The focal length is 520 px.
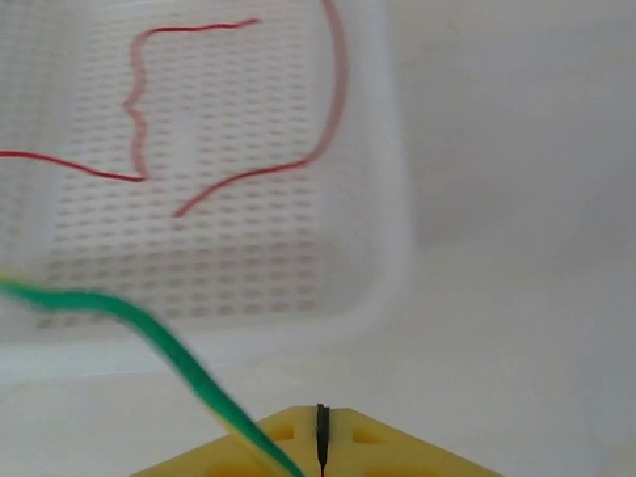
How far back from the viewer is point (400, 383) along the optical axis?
0.28 meters

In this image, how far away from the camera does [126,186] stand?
341 mm

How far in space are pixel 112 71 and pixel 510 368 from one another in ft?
1.12

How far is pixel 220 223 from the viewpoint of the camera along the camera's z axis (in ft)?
1.06

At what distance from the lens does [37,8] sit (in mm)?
373

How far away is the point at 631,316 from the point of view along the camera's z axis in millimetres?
282

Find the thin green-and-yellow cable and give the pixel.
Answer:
(168,345)

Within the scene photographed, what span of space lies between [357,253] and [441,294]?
0.300ft

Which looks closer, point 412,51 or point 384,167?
point 384,167

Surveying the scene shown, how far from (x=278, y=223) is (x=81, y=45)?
226 millimetres

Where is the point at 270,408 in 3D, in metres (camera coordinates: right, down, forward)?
(-0.026, 0.093, 0.280)

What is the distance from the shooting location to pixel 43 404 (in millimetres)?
292

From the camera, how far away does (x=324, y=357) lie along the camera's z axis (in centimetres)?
28.9

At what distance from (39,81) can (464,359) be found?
339mm

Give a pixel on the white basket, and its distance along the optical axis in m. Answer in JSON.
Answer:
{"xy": [390, 172], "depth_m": 0.216}

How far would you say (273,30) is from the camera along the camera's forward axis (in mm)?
387

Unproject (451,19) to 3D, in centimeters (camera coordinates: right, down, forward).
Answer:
(10.0, -16.4, 38.7)

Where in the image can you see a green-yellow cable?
[148, 325]

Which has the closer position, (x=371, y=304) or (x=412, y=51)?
(x=371, y=304)
